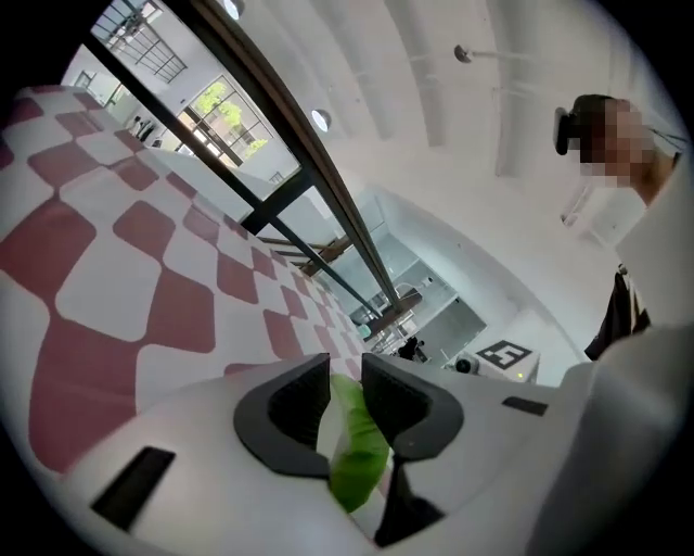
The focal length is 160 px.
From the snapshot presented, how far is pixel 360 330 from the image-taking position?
73.3 centimetres

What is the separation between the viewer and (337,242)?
2600 mm

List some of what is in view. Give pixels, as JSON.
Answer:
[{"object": "vegetable", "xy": [356, 445]}]

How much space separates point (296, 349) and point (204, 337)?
0.14 meters

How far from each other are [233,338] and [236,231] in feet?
0.81

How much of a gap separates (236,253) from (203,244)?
7.0cm

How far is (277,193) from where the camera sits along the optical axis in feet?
1.33

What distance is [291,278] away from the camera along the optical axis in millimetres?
411

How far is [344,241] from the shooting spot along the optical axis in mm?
2565

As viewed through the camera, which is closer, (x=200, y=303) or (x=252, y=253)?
(x=200, y=303)

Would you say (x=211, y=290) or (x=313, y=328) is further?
(x=313, y=328)

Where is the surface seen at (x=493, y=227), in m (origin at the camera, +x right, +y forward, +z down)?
(1.873, 1.638, -0.608)

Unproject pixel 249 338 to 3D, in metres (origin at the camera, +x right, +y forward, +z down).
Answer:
(-0.113, 0.168, 0.074)

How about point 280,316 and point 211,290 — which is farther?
point 280,316

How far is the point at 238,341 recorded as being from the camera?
150 mm

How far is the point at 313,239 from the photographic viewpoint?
2.50m

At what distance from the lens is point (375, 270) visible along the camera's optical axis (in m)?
0.91

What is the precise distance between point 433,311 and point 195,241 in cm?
395.3
